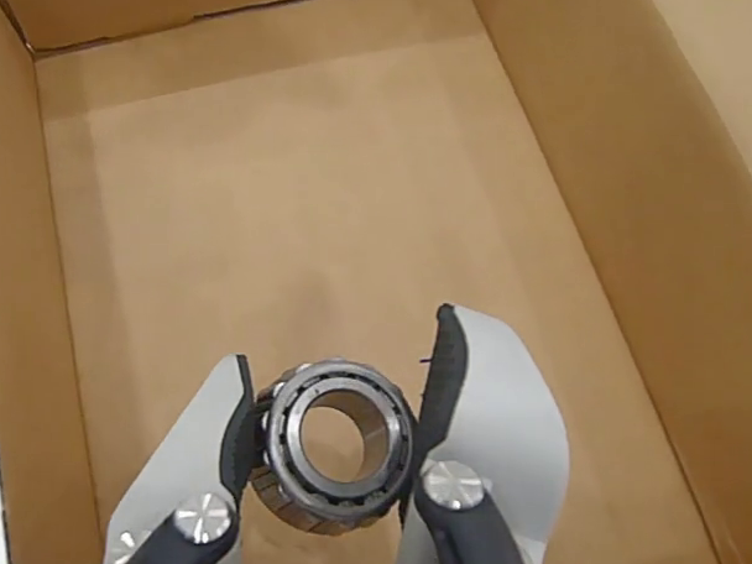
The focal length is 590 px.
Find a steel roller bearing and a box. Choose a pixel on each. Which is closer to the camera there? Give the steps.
Steel roller bearing: pixel (313, 502), depth ≈ 11.4 cm
Box: pixel (281, 103), depth ≈ 24.5 cm
Depths: 11.4 < 24.5
Closer: steel roller bearing
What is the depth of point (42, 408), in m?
0.175
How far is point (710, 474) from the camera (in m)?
0.185
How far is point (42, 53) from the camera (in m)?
0.253
